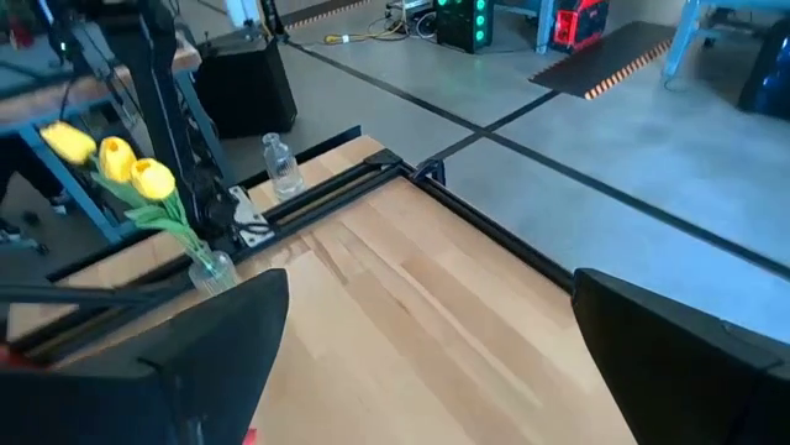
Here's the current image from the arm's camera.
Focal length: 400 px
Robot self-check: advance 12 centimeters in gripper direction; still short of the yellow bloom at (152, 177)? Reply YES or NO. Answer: YES
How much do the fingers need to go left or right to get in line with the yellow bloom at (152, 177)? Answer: 24.3 centimeters left
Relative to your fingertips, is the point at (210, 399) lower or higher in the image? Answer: lower
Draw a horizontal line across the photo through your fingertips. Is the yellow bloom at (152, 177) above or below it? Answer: above
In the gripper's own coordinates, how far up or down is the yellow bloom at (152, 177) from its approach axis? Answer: 4.2 centimeters down
